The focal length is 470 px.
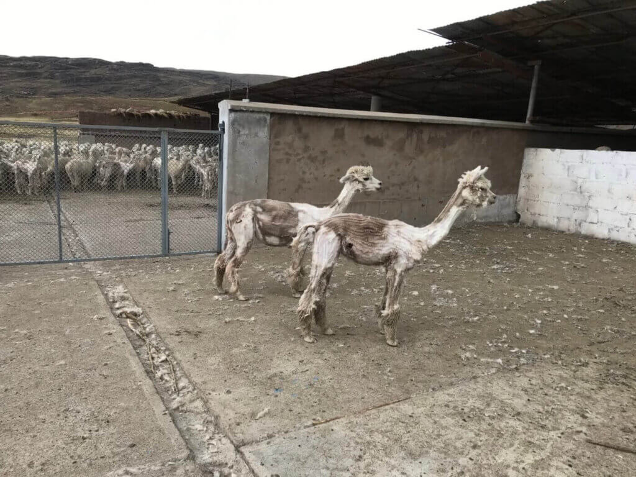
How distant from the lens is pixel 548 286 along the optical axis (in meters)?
7.22

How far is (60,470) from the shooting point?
2893mm

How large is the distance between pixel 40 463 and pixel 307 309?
252 centimetres

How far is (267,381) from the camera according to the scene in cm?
408

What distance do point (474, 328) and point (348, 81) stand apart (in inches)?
481

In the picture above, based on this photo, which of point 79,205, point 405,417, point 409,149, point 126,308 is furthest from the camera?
point 79,205

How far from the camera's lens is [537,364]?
464 cm

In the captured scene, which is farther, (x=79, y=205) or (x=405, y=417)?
(x=79, y=205)

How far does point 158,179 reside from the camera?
55.0 feet

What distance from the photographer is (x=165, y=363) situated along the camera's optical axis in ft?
14.3

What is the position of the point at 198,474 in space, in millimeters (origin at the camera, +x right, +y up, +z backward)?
(-741, -1465, -2938)

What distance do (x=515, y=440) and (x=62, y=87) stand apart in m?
69.9

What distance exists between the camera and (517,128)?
11.9m

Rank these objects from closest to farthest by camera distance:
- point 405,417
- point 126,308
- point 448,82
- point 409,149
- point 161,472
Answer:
point 161,472 → point 405,417 → point 126,308 → point 409,149 → point 448,82

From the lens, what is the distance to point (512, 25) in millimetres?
10312

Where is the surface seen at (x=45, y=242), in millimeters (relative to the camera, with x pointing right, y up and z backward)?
(-4990, -74, -8680)

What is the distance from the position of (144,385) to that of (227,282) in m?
2.66

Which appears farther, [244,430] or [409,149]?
[409,149]

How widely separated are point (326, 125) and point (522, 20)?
4850 millimetres

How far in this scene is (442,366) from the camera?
4.52 m

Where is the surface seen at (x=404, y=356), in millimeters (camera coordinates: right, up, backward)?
(857, -1164, -4684)

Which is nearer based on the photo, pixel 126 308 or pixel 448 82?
pixel 126 308

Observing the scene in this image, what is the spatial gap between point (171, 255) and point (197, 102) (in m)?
18.2
